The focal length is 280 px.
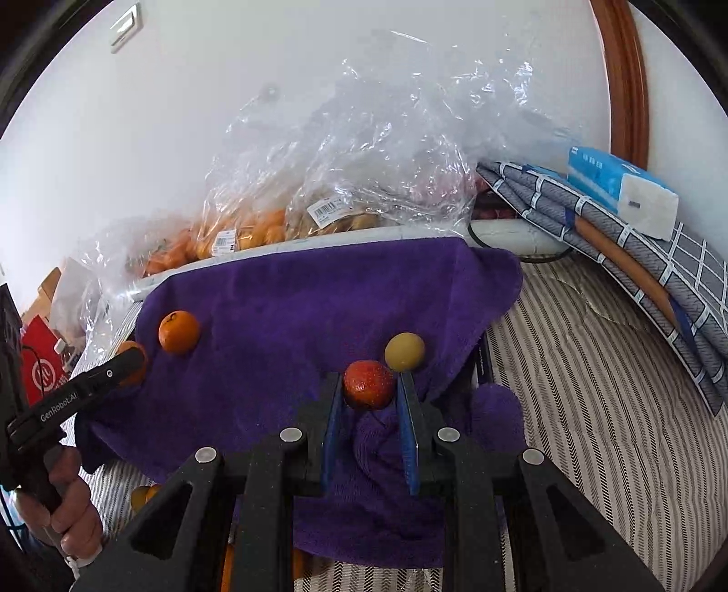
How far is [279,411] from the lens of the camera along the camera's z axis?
0.158 m

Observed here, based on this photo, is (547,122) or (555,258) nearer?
(547,122)

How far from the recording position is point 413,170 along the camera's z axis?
0.245 m

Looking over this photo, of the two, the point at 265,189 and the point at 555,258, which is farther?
the point at 265,189

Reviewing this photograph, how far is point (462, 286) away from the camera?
17.2 cm

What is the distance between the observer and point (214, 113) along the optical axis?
0.970 feet

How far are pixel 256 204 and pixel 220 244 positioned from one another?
73 millimetres

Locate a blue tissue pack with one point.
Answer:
[619,191]

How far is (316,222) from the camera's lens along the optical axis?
28.7 centimetres

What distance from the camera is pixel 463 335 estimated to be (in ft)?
0.480

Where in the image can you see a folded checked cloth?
(637, 273)

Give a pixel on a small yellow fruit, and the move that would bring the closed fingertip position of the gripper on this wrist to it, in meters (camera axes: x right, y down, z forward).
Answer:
(404, 351), offset (0.019, -0.013, 0.027)

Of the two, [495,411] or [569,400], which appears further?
[569,400]

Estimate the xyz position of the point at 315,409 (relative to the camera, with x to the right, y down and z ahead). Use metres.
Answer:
(-0.018, 0.033, 0.089)

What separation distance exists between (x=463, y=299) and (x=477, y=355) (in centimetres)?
3.8

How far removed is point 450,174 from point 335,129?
16.1 cm

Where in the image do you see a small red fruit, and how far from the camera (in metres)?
(369, 385), 0.105 metres

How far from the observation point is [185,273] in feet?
0.899

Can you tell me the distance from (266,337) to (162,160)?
41.7cm

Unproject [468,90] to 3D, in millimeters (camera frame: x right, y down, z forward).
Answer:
(73, -160, 148)

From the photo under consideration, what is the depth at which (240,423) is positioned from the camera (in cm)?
15.6
